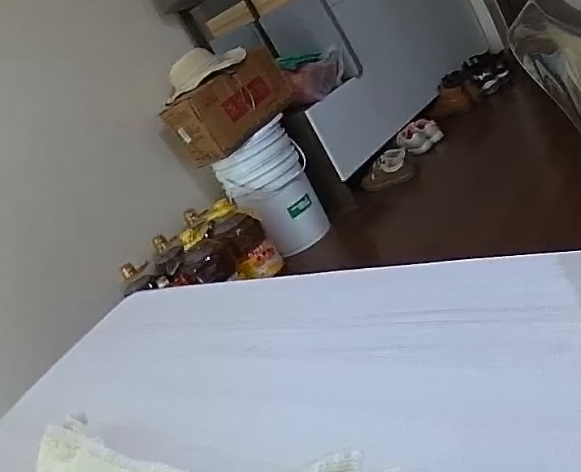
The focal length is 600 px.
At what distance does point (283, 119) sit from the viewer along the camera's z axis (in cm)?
222.7

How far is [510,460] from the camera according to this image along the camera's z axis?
18.2 cm

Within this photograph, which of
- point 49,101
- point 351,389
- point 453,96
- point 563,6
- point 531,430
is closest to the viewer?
point 531,430

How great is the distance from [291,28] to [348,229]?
91.7cm

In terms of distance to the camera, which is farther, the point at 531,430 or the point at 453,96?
the point at 453,96

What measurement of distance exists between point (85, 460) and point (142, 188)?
1857 mm

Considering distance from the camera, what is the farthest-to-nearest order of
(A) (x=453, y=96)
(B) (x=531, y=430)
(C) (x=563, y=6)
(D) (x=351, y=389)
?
1. (A) (x=453, y=96)
2. (C) (x=563, y=6)
3. (D) (x=351, y=389)
4. (B) (x=531, y=430)

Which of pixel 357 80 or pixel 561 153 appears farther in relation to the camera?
pixel 357 80

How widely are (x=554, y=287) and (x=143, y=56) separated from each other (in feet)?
7.02

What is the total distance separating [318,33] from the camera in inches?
94.01

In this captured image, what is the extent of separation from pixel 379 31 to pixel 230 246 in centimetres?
124.2

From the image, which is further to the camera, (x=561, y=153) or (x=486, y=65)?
(x=486, y=65)

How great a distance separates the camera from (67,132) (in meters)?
1.93

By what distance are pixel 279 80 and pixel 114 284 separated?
3.061ft

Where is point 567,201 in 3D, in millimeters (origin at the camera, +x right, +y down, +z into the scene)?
(789, -128, 1616)

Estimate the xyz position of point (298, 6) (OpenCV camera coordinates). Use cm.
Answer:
(2.6, -95.4, 236.4)

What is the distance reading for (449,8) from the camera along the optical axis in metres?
2.96

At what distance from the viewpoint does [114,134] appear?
2045 mm

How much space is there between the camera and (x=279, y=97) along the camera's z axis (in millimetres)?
2169

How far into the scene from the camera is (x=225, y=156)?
80.44 inches

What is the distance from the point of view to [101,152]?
2.00 m

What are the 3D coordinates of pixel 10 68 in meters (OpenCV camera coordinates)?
(-0.913, -0.593, 1.807)

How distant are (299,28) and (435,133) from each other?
725 mm
